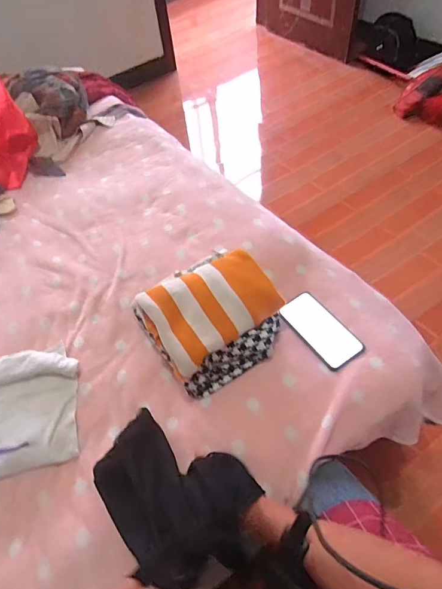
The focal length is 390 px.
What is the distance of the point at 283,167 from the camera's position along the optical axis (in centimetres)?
198.6

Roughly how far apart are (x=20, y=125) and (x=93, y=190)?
1.090 feet

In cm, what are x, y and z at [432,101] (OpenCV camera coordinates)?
(110.0, -100.5, 211.7)

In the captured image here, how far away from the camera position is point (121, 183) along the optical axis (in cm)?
102.9

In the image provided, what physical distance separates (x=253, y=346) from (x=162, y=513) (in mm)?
300

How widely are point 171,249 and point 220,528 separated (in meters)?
0.578

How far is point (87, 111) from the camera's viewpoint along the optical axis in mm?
1273

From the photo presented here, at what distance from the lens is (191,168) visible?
1062 mm

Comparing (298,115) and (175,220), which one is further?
(298,115)

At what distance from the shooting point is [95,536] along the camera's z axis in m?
0.574

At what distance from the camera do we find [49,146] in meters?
1.159

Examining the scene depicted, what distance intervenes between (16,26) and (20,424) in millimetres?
2493

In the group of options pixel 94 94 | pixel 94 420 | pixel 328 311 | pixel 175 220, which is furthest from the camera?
pixel 94 94

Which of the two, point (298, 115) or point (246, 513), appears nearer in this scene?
point (246, 513)

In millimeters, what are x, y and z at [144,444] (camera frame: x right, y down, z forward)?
(-127, 249, 630)

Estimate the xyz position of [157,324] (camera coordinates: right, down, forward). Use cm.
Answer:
(-11.0, 5.2, 66.6)

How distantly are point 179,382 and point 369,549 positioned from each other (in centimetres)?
39.5

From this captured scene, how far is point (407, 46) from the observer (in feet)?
7.769

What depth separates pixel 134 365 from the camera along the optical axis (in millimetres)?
738

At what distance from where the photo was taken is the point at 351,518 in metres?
0.538

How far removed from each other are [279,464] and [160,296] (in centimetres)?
34.6

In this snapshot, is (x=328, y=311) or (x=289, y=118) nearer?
(x=328, y=311)

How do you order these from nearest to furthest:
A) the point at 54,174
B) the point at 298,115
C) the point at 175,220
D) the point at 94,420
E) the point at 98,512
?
the point at 98,512 → the point at 94,420 → the point at 175,220 → the point at 54,174 → the point at 298,115
